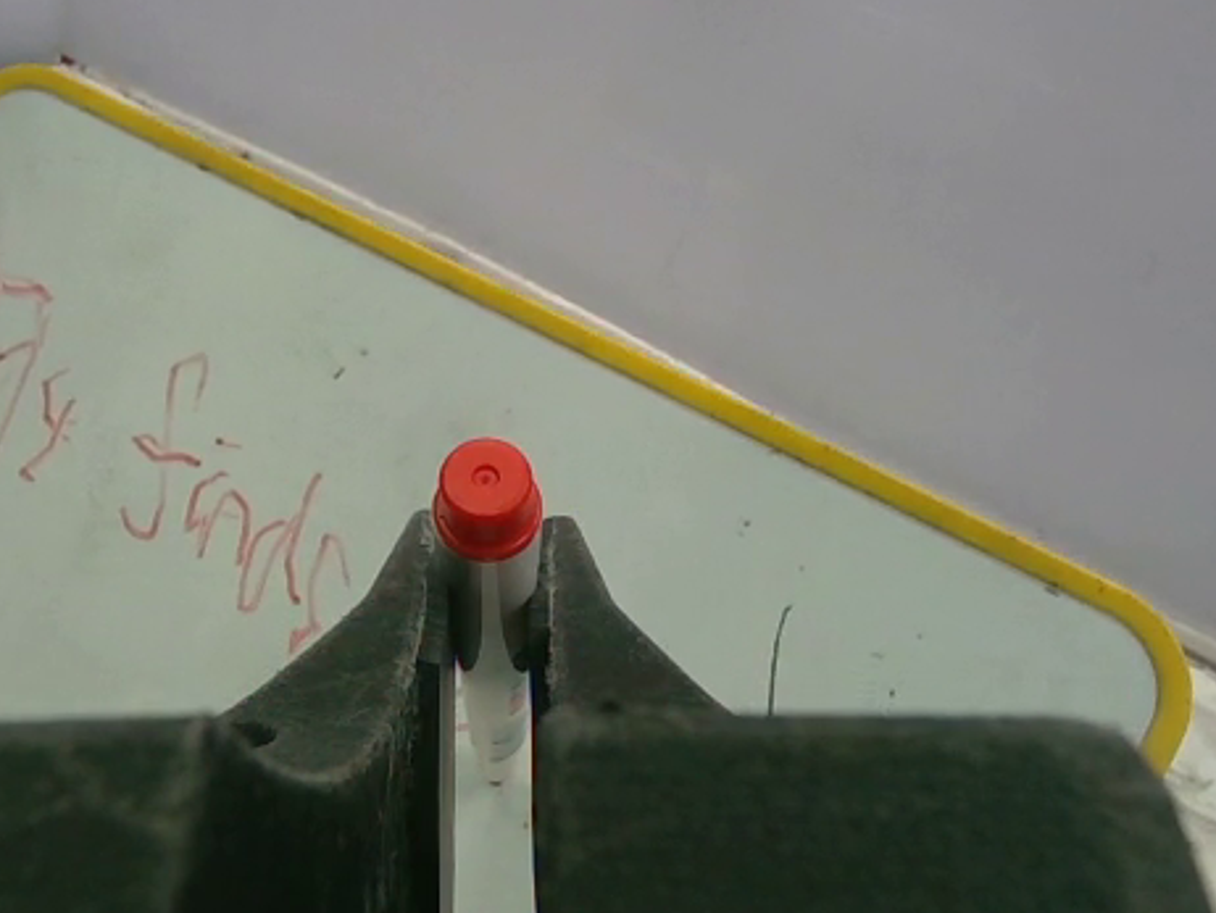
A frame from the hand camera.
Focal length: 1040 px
1. Would the whiteboard at <140, 401> be cut away before the middle if you cropped the photo bit by bit from its left side?
Yes.
2. When adding a border on one side to centre the whiteboard at <140, 401>, which side is left without a border, right or left?
Right.
